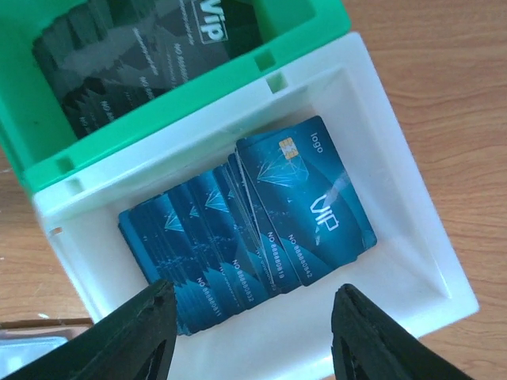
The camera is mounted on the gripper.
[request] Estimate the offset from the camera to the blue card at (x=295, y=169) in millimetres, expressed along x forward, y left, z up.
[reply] (173, -23, 10)
